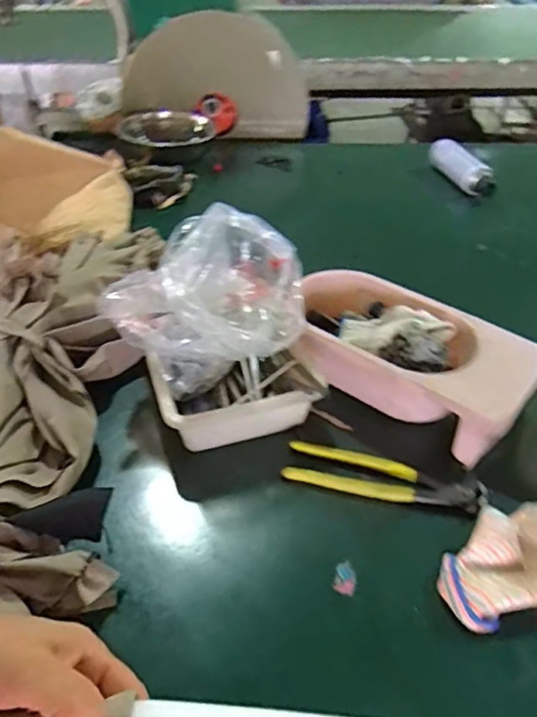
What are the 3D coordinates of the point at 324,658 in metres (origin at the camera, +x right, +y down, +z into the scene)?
(0.046, 0.245, 0.461)

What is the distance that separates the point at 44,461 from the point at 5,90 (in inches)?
78.56

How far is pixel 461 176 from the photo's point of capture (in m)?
1.115

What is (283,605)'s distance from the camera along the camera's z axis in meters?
0.511

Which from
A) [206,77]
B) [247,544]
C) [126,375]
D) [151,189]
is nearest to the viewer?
[247,544]

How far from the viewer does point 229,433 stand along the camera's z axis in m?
0.615

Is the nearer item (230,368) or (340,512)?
(340,512)

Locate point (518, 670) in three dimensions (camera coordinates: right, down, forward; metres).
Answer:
(0.204, 0.255, 0.462)

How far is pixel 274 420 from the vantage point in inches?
24.59

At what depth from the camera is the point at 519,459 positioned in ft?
2.227

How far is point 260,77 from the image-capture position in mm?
1440

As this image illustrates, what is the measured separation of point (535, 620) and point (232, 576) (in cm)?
27.5

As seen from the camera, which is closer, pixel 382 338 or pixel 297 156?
pixel 382 338

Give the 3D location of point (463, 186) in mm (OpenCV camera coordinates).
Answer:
(386, -342, 1119)

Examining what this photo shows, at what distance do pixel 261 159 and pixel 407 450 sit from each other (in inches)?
32.27

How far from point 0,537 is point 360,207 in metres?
0.825

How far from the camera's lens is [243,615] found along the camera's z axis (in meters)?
0.506

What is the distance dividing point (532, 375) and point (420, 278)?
41.3 centimetres

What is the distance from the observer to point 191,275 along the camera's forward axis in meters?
0.566

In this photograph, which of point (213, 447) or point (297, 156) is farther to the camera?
point (297, 156)

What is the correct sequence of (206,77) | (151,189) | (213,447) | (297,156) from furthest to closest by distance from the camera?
1. (206,77)
2. (297,156)
3. (151,189)
4. (213,447)

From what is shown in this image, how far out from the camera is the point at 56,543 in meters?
0.501

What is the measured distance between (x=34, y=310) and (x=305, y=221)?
489 millimetres
